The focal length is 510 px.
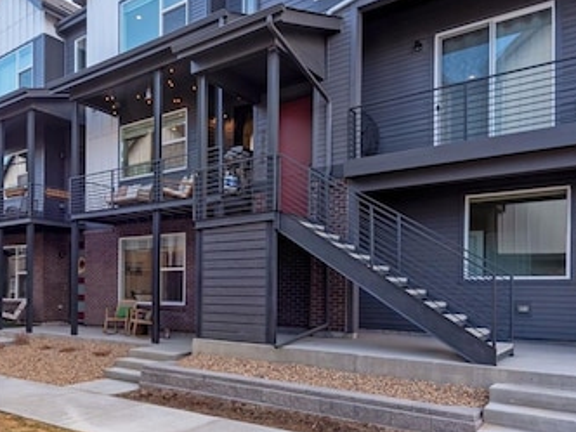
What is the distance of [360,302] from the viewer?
11.4 metres

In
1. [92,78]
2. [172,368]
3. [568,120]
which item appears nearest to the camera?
[172,368]

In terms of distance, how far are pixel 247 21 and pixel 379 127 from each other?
11.9 ft

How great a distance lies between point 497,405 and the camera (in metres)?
6.64

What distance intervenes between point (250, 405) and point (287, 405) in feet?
1.95

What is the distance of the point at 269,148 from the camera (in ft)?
32.0

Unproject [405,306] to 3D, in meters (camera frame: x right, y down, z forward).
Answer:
(1.75, 1.41, 8.14)

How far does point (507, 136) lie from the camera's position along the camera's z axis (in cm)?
920

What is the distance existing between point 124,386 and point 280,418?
333 centimetres

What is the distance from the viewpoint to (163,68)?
40.8 feet

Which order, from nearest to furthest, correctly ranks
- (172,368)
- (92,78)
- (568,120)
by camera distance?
(172,368) < (568,120) < (92,78)

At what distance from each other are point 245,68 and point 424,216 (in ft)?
15.9

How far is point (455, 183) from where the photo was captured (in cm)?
1078

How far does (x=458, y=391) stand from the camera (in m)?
7.18

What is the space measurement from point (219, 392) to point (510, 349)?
4397mm

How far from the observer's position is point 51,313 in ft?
52.1

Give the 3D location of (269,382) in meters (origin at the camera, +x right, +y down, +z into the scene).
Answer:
(-0.29, 2.49, 7.50)

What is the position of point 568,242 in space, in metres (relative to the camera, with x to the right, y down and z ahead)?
(4.89, 0.50, 9.92)

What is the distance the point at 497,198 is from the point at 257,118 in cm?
539

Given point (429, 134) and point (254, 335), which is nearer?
point (254, 335)

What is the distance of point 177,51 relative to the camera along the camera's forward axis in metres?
10.9

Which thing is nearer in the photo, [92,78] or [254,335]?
[254,335]

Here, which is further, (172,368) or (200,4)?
(200,4)
